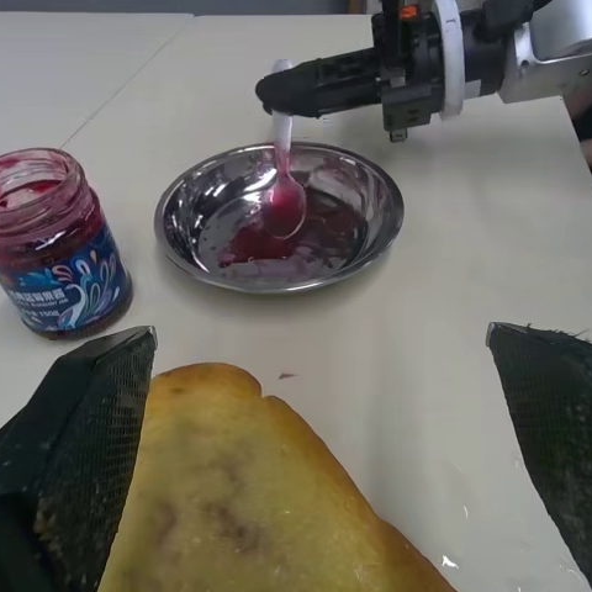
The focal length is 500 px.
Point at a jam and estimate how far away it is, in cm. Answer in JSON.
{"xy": [27, 204], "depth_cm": 19.4}
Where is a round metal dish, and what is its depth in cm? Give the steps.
Position in the image: (207, 206)
Edges: (154, 222), (402, 214)
Size in pixels = sqrt((402 - 154)^2 + (222 - 214)^2) = 248 px
Actual size ≈ 13.6 cm
Distance from the camera = focal length * actual size / size in pixels = 500 * 13.6 / 248 = 27.4 cm
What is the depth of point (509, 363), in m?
0.09
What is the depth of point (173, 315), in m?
0.26
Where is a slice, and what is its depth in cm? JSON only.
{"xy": [241, 505], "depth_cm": 16.6}
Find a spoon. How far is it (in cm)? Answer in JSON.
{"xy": [285, 197], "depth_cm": 28.2}
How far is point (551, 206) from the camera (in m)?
0.30
